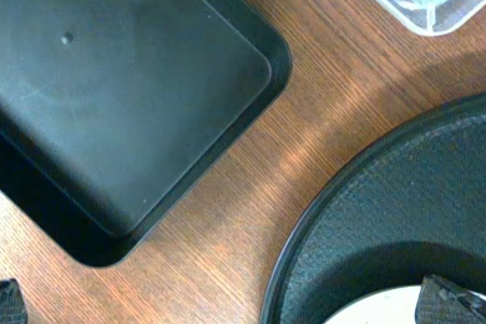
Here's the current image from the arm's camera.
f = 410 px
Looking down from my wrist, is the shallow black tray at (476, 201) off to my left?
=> no
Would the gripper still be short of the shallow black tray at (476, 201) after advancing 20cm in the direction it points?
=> no
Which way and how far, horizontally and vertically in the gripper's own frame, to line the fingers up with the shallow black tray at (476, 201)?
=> right 17.1cm, down 7.5cm
